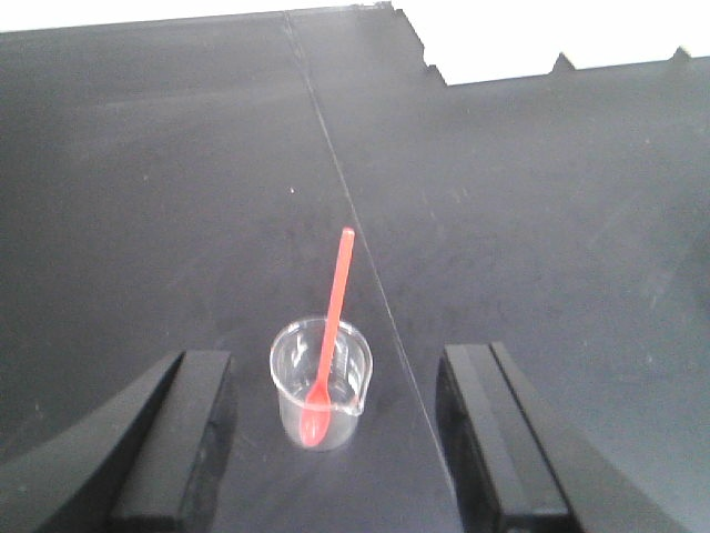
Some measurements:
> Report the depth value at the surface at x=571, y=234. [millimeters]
482 mm
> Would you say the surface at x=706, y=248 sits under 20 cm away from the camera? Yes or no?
no
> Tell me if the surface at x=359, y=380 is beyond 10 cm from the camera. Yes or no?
yes
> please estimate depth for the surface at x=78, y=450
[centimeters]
7.7 cm
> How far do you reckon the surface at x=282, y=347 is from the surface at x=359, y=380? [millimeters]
52 mm
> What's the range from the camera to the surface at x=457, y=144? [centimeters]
55.8 cm
